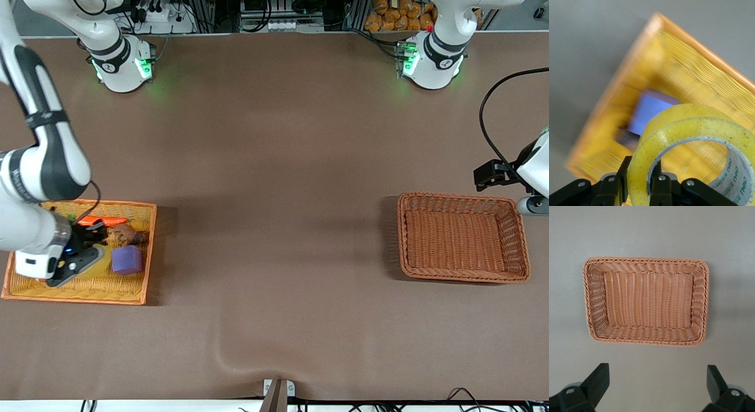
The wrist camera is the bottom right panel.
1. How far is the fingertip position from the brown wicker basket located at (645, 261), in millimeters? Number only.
346
